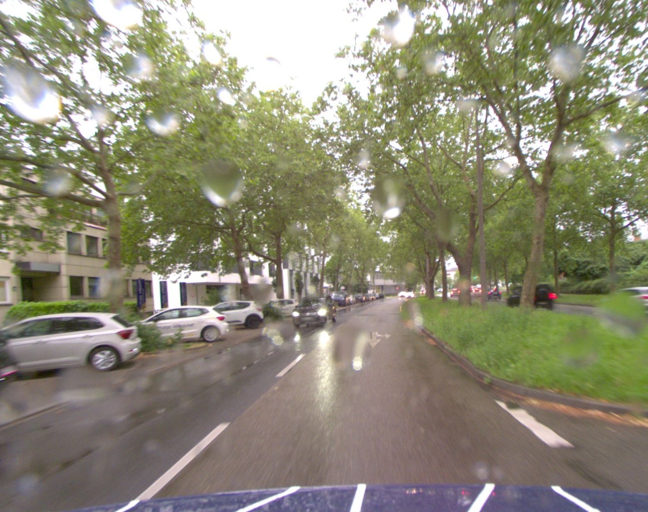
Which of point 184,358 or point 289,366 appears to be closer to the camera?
point 289,366

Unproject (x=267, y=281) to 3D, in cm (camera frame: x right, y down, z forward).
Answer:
(-807, 406, 5831)

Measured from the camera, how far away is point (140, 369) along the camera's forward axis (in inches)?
402

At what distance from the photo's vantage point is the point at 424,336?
1325cm

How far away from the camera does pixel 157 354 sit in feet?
39.5

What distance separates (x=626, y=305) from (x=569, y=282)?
4143cm

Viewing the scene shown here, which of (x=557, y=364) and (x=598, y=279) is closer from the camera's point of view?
(x=557, y=364)

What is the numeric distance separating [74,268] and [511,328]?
2680cm

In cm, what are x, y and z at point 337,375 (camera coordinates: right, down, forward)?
(32, 245, 756)

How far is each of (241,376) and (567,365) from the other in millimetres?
6324

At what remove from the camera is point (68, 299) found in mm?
25183

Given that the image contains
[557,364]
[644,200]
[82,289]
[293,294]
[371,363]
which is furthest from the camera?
[293,294]

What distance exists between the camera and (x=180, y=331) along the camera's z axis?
1441cm

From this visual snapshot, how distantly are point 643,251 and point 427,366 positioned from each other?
53.1m

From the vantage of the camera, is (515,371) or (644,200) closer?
(515,371)

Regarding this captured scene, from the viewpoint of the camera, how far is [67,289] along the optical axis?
25.3 metres

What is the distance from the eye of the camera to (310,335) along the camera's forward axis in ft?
50.5

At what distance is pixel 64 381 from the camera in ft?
30.5

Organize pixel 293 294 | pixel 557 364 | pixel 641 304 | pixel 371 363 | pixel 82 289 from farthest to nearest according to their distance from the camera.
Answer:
pixel 293 294 > pixel 82 289 > pixel 641 304 > pixel 371 363 > pixel 557 364

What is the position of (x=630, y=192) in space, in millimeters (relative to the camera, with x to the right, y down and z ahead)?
(20205, -4154, 23398)

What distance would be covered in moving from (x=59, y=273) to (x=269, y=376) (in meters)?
23.0

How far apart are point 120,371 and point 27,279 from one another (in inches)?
767

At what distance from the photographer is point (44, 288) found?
25.2 metres
